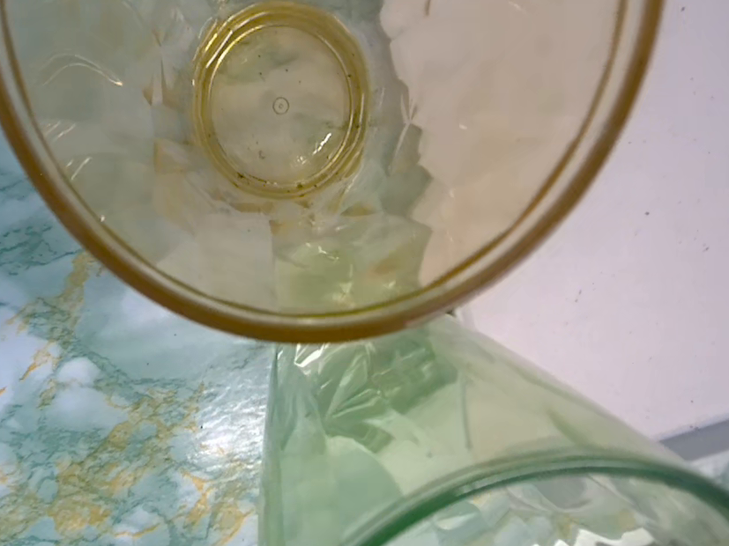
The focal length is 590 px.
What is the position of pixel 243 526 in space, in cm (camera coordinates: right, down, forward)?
(-4.9, 9.6, 22.8)

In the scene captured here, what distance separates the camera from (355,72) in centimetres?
20.8

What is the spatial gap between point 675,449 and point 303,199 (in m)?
0.169

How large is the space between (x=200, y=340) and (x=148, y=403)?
0.103 feet

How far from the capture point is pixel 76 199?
73 millimetres

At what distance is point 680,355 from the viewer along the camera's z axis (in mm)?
246

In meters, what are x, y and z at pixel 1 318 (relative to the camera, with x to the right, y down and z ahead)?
(-0.135, 0.015, 0.200)

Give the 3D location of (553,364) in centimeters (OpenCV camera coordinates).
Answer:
(6.8, 3.3, 23.7)

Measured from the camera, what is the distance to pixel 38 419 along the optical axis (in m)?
0.208

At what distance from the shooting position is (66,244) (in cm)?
20.1

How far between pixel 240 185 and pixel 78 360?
87 mm

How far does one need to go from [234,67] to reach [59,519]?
6.89 inches

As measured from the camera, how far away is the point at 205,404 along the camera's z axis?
219 mm

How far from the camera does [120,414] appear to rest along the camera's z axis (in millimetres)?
213

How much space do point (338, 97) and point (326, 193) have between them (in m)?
0.030

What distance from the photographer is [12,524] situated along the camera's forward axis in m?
0.211

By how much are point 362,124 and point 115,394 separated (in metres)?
0.129

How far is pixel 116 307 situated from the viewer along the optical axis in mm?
208
